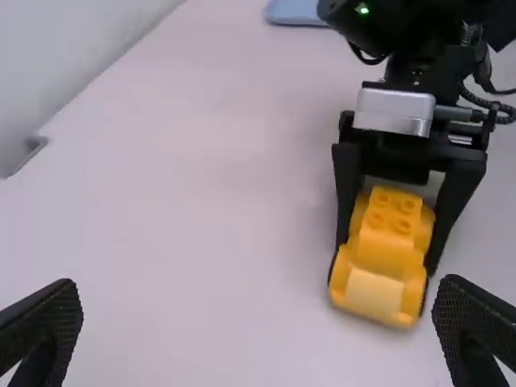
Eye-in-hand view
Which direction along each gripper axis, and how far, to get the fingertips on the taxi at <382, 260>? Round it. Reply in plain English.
The TCP reaches the taxi at <382, 260> after a tool-frame translation of 8 cm to the right, 8 cm down and 11 cm forward.
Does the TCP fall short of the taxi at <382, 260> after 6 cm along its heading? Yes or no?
Yes.
